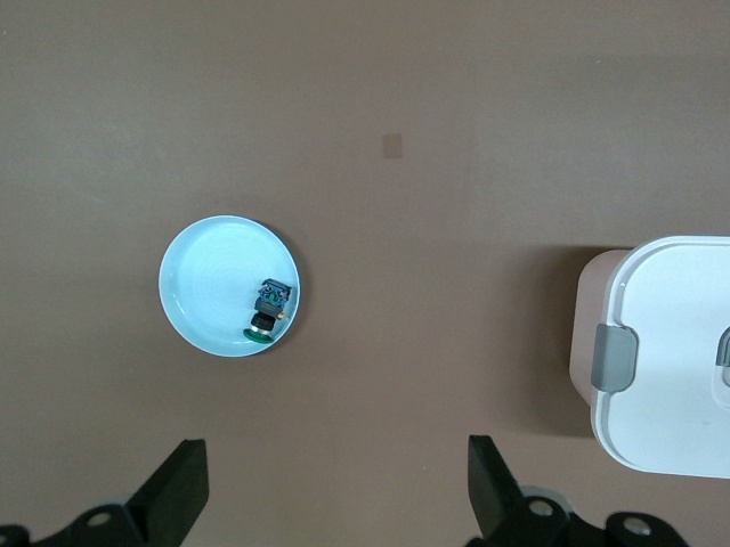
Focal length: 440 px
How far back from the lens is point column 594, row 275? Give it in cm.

49.0 cm.

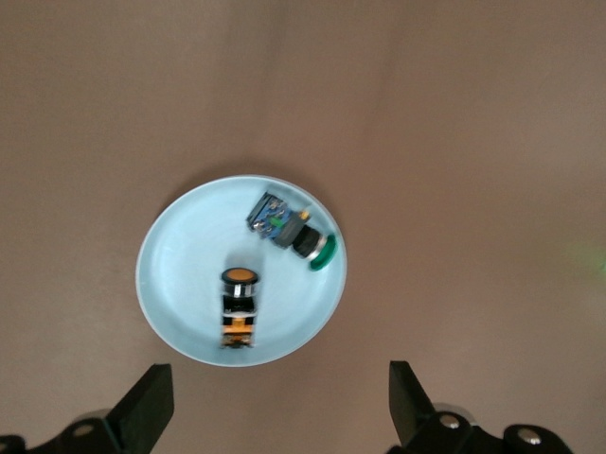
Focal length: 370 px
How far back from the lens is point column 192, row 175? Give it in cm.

31.3 cm.

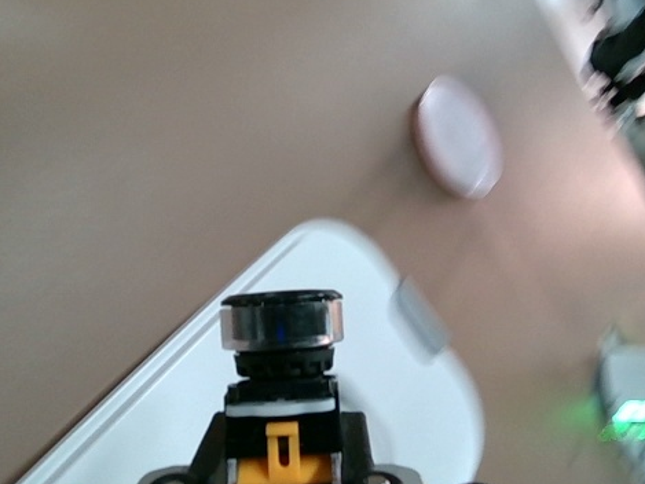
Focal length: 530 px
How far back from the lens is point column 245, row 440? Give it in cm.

13.5 cm.

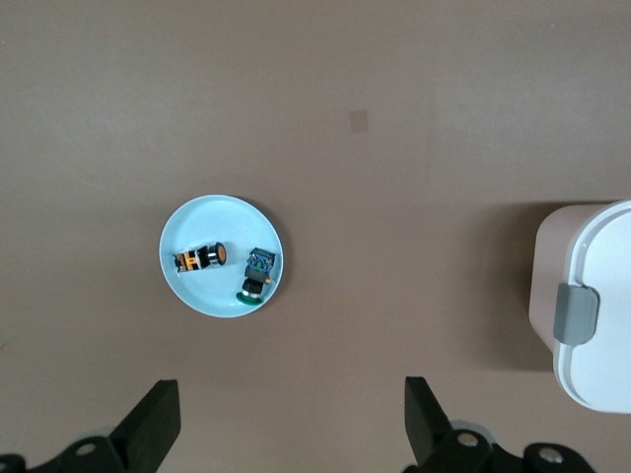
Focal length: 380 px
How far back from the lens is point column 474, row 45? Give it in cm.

48.7 cm.

